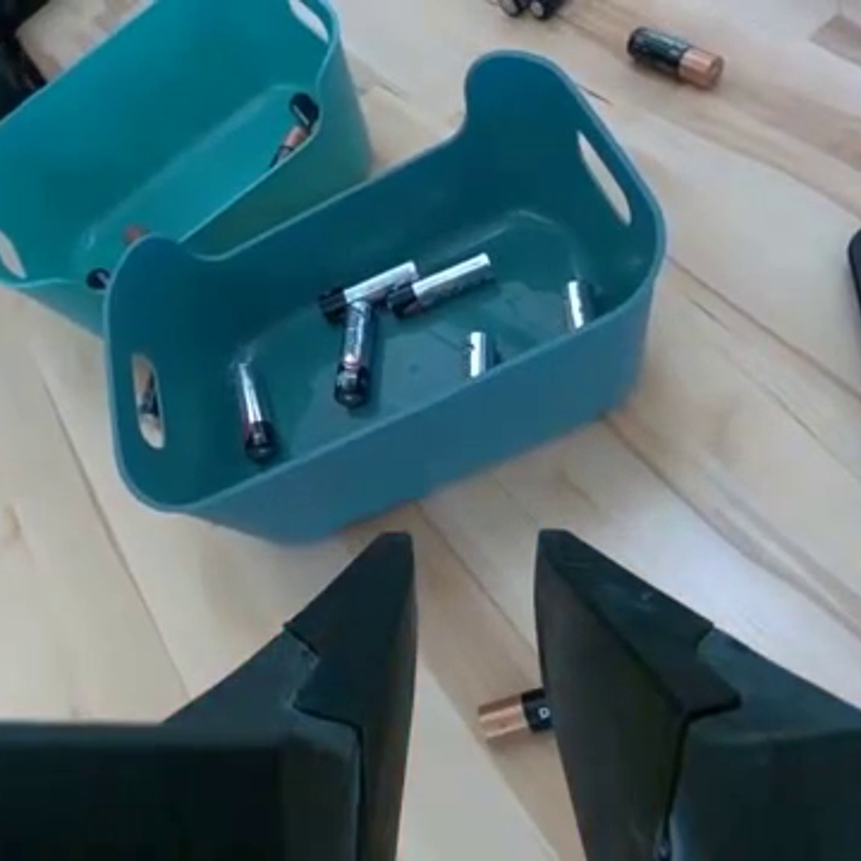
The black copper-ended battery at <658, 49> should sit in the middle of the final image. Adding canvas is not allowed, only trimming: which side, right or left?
left
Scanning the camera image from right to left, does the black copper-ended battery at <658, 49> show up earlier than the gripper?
yes
